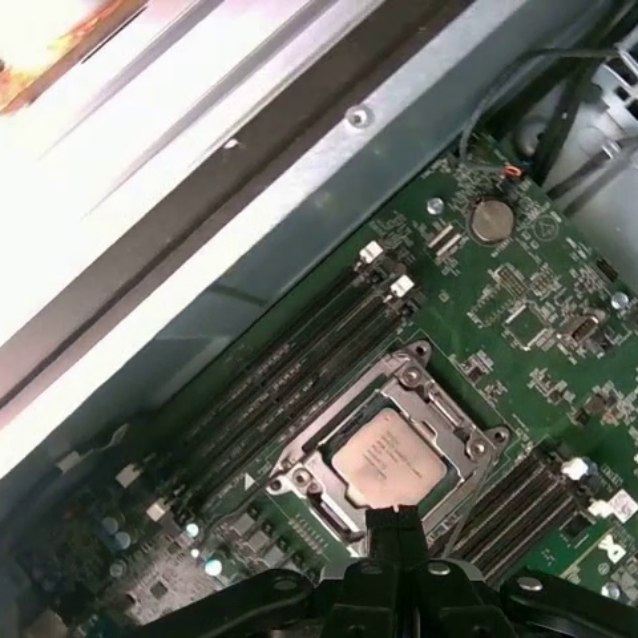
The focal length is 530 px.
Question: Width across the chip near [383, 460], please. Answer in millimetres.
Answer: 44

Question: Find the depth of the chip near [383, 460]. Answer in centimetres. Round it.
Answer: 24

